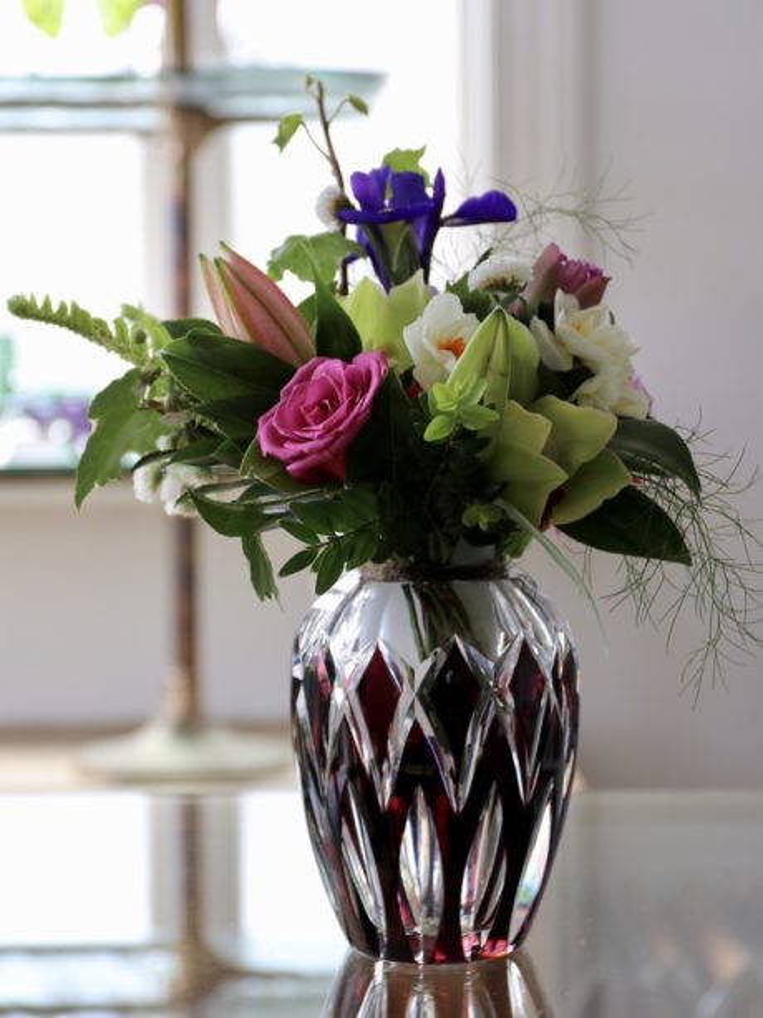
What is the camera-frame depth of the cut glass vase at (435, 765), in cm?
136.7
